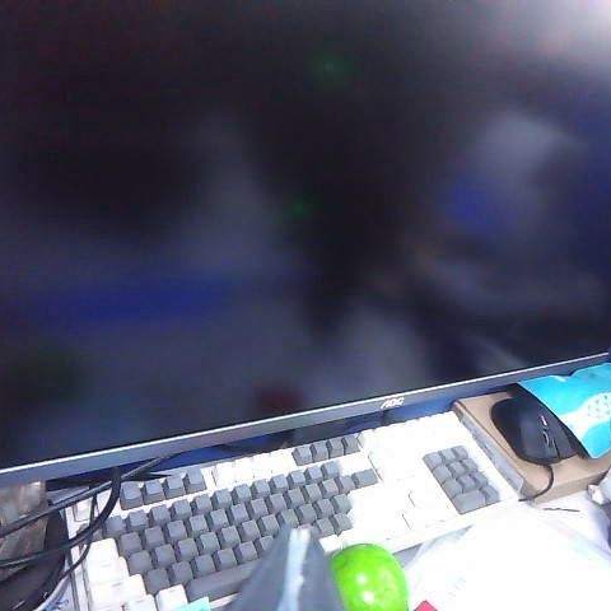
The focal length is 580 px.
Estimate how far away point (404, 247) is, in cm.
42.4
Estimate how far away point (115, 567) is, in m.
0.470
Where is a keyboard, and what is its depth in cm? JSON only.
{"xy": [183, 537], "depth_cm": 50.2}
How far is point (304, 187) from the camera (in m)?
0.355
